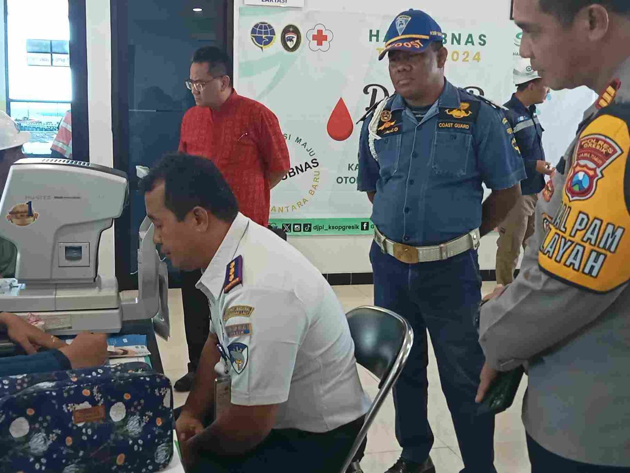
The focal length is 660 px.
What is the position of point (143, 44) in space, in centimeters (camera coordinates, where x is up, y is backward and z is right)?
(133, -448, -119)

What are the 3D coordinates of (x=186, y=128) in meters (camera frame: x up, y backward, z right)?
(0.52, -3.13, -0.62)

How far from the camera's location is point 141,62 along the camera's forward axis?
450 cm

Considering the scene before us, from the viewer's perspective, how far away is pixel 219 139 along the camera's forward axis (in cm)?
297

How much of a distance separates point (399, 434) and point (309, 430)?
89 cm

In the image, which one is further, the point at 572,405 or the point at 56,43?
the point at 56,43

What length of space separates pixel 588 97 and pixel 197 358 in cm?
379

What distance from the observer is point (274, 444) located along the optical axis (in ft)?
4.62

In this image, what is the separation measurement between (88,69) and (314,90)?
155cm

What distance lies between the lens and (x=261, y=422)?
1278mm

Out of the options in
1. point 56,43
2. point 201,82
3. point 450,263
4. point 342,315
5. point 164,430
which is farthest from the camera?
point 56,43

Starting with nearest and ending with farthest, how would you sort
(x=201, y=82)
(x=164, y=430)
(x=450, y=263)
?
(x=164, y=430) < (x=450, y=263) < (x=201, y=82)

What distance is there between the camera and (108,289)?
169 centimetres

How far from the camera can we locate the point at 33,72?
169 inches

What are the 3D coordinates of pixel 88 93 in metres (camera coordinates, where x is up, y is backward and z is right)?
(0.95, -4.28, -1.51)

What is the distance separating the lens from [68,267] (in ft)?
5.48

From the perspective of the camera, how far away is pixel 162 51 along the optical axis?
14.9 ft

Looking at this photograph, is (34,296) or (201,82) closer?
(34,296)

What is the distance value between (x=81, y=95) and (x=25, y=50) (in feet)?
1.65

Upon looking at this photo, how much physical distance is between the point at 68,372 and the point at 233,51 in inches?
148

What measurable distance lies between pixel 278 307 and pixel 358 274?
3786mm

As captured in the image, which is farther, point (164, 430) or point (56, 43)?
point (56, 43)

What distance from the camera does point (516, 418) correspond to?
2.75 m
